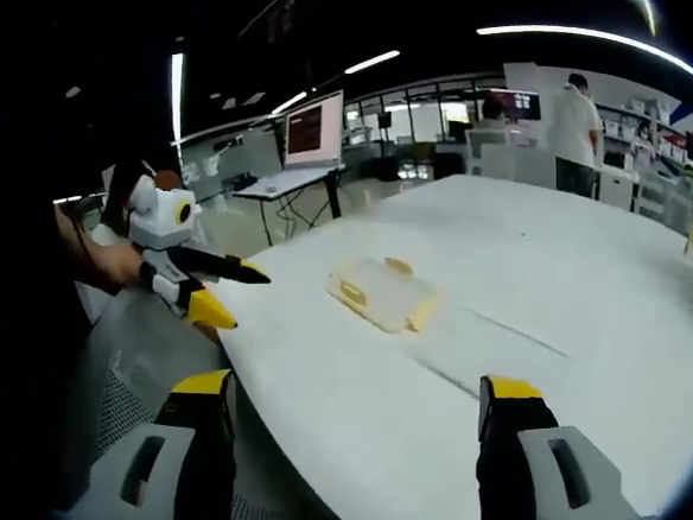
the container @ (382, 293) to the desk @ (287, 184) dist ... 460 mm
distance between the surface at (189, 173) and the surface at (449, 112) ... 5515 mm
more distant: the surface at (134, 257) or the container @ (382, 293) ... the container @ (382, 293)
the surface at (134, 257) to the surface at (456, 215) dist ... 693 mm
Euclidean distance the surface at (222, 183) to the surface at (399, 179) ... 3562 mm
camera proximity the surface at (189, 173) vs the desk @ (287, 184) ... the desk @ (287, 184)
the surface at (157, 253)/the surface at (399, 179) closer to camera ... the surface at (157, 253)
